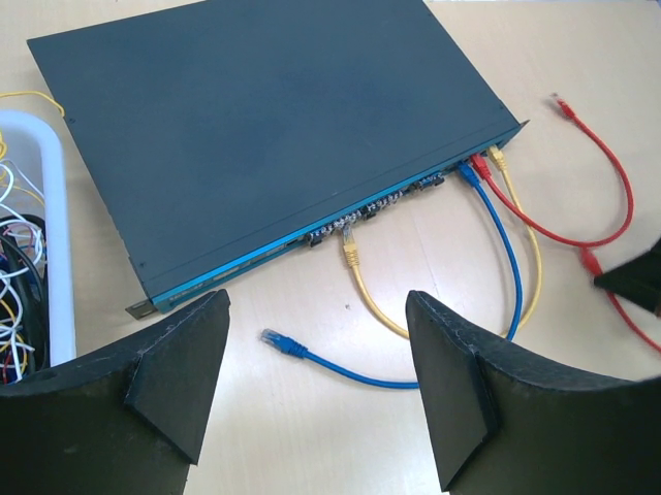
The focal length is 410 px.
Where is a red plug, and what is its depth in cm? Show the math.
Location: (478, 160)
Opposite edges: (475, 155), (486, 178)
Span in pixels = √((486 - 475)² + (178 - 155)²) = 25 px
Physical span ≈ 2.9 cm
Distance from the camera = focal length × physical span / span in pixels = 410 × 2.9 / 25 = 47.6 cm
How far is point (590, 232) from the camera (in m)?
0.490
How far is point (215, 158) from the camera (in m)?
0.372
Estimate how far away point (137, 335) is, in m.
0.100
